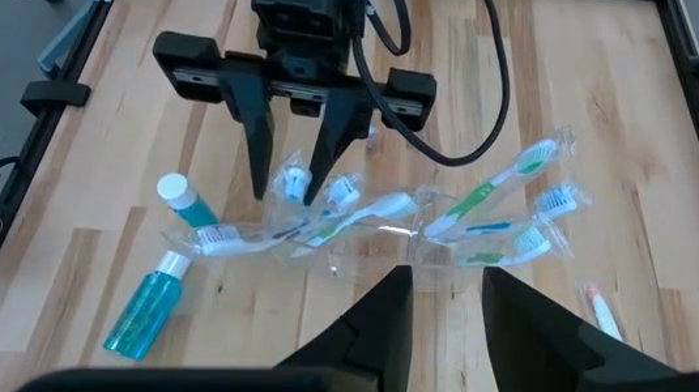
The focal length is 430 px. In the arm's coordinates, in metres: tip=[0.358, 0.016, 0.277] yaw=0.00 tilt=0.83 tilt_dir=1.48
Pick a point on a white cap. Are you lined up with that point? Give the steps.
White cap: pixel (177, 194)
Where the gripper would land, going straight down: (384, 381)
Error right in the image ≈ -0.167 m
Error up in the image ≈ 0.122 m
Image right, in the arm's axes = (cos(yaw), sin(yaw)) = (cos(0.00), sin(0.00)) = (1.000, 0.000)
Image up, in the arm's axes = (-sin(yaw), cos(yaw)) = (0.000, 1.000)
Move = error right × image right + error up × image up = -0.167 × (1.000, 0.000) + 0.122 × (0.000, 1.000) = (-0.167, 0.122) m
Goal = tip + move = (0.358, 0.016) + (-0.167, 0.122) = (0.191, 0.138) m
Distance to move = √((-0.167)² + 0.122²) = 0.207 m
Lined up (within 0.02 m)? 0.207 ≥ 0.02, so no
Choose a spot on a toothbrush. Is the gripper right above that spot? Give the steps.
Toothbrush: pixel (533, 158)
Where the gripper would land, going straight down: (384, 381)
Error right in the image ≈ 0.079 m
Error up in the image ≈ 0.116 m
Image right, in the arm's axes = (cos(yaw), sin(yaw)) = (cos(0.00), sin(0.00)) = (1.000, 0.000)
Image up, in the arm's axes = (-sin(yaw), cos(yaw)) = (0.000, 1.000)
Move = error right × image right + error up × image up = 0.079 × (1.000, 0.000) + 0.116 × (0.000, 1.000) = (0.079, 0.116) m
Goal = tip + move = (0.358, 0.016) + (0.079, 0.116) = (0.437, 0.132) m
Distance to move = √(0.079² + 0.116²) = 0.140 m
Lined up (within 0.02 m)? 0.140 ≥ 0.02, so no
